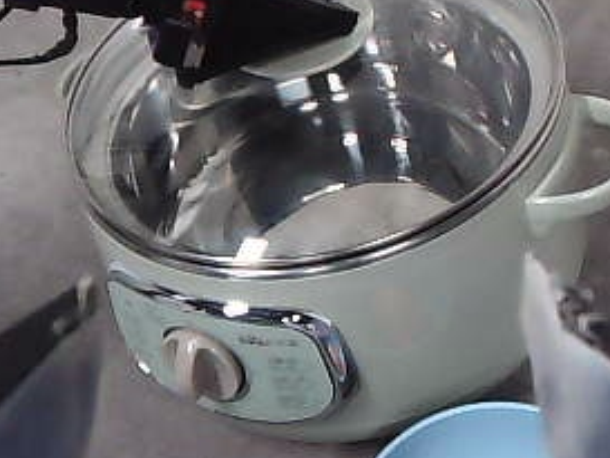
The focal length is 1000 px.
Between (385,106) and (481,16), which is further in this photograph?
(385,106)

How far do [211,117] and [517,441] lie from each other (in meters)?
0.224

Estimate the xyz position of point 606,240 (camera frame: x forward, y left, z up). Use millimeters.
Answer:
(537, -160, -6)

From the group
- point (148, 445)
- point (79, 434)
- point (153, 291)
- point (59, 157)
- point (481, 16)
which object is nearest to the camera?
point (79, 434)

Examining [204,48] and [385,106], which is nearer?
[204,48]

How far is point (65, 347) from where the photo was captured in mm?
113

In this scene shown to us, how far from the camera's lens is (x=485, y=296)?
1.370 feet

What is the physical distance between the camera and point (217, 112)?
0.529 metres

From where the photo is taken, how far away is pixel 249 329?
1.317ft

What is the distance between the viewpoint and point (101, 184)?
0.458 metres

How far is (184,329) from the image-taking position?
419 mm

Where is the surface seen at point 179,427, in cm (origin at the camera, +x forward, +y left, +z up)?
(51.8, 6.2, -9.8)

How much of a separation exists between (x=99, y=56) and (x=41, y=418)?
0.421 metres

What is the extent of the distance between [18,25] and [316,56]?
47.1cm

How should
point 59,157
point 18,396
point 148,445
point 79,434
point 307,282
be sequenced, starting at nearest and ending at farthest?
point 18,396 → point 79,434 → point 307,282 → point 148,445 → point 59,157

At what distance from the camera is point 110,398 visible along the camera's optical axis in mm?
539

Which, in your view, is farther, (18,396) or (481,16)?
(481,16)

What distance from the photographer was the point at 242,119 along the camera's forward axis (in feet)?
1.756

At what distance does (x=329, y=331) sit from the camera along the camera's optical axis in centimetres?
40.0

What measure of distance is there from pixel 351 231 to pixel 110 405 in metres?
0.154

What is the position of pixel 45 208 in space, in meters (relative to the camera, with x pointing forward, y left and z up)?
(0.655, 0.167, 0.013)

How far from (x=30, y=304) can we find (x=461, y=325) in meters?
0.287

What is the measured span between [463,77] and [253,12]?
0.144m
